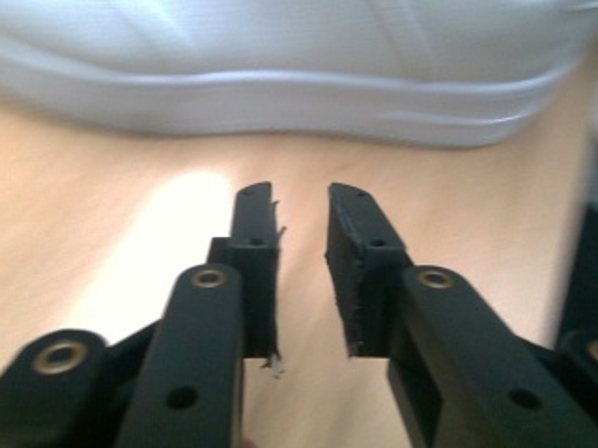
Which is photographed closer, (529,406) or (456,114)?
(529,406)

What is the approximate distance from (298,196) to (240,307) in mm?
101

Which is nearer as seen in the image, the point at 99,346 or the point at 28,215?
the point at 99,346

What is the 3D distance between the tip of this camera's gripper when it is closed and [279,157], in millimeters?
70

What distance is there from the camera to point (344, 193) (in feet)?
0.365

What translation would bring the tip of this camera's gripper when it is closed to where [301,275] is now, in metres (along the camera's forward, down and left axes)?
(0.044, 0.024, -0.003)

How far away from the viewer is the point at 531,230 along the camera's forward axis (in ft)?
0.586

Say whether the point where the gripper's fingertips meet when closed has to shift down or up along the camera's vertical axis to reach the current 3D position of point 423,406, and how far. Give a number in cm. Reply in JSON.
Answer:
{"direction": "down", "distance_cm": 3.7}

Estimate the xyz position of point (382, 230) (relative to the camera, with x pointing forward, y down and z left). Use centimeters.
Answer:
(9.0, 0.1, -1.8)

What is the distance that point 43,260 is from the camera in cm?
13.8

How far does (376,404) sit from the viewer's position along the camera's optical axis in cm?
13.7

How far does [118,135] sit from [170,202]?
0.039 m

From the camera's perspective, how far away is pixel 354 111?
0.171 m

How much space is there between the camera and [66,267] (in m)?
0.138

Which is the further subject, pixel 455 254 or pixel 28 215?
pixel 455 254

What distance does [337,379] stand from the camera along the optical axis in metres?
0.138

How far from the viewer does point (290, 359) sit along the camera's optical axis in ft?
0.454

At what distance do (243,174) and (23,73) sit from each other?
0.094m

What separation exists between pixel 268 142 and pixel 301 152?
1.5 cm

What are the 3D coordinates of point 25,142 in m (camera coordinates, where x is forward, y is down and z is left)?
(0.155, -0.033, 0.110)

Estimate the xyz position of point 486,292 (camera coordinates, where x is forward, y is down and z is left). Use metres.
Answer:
(0.162, 0.027, -0.073)

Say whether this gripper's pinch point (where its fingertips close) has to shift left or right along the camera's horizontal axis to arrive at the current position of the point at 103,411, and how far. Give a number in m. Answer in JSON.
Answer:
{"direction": "left", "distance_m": 0.026}

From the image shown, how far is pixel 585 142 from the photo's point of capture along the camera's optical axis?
0.680 ft

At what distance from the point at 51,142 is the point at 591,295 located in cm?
22.6

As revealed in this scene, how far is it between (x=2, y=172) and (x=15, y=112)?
0.029 m

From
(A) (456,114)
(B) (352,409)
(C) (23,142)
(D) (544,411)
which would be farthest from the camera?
(A) (456,114)

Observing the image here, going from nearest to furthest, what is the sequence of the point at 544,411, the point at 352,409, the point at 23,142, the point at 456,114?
the point at 544,411, the point at 352,409, the point at 23,142, the point at 456,114
